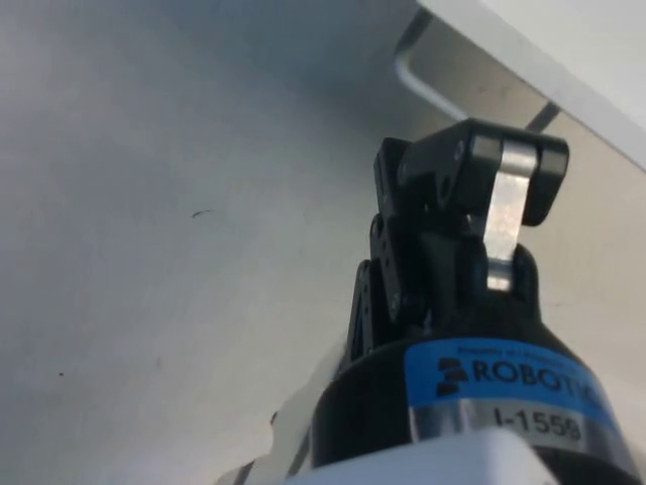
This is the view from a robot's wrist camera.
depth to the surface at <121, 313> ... 483 mm.
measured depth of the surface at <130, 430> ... 511 mm.
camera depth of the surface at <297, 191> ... 468 mm.
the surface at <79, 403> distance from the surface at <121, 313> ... 86 mm.
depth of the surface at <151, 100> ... 441 mm.
